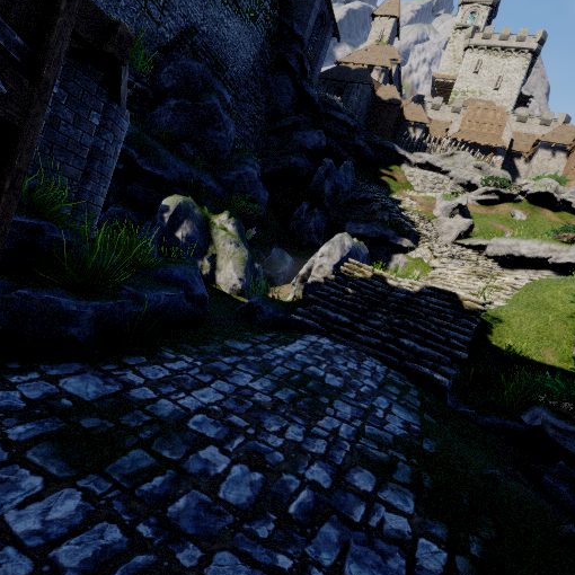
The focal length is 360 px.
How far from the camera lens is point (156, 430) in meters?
3.06

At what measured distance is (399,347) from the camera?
781 centimetres

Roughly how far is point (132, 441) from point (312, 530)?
1.53m

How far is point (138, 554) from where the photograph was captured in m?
1.93

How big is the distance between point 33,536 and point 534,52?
7815 centimetres

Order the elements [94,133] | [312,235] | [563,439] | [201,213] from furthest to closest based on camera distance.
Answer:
[312,235] → [201,213] → [94,133] → [563,439]

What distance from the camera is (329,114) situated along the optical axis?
30403 mm

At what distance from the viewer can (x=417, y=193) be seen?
1251 inches

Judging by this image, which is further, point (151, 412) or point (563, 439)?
point (563, 439)

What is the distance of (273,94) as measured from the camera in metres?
27.1

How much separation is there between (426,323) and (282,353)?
4194 mm

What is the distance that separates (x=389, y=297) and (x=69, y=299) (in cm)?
775

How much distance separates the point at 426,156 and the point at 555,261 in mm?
20906

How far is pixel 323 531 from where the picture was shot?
2605 millimetres

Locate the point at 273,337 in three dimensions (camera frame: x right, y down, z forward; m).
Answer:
(-0.27, 0.95, 6.82)

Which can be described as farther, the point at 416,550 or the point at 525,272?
the point at 525,272

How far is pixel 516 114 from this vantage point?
52.4m

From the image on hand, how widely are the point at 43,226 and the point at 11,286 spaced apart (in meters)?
0.67

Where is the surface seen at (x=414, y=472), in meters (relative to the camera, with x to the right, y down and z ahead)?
(1.24, 1.82, 3.50)

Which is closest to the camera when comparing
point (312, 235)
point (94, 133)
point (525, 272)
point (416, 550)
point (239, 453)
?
point (416, 550)

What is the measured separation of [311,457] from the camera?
10.9ft

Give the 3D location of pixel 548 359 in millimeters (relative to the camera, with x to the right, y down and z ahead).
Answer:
(6567, 1809, 9042)

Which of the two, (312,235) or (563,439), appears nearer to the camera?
(563,439)
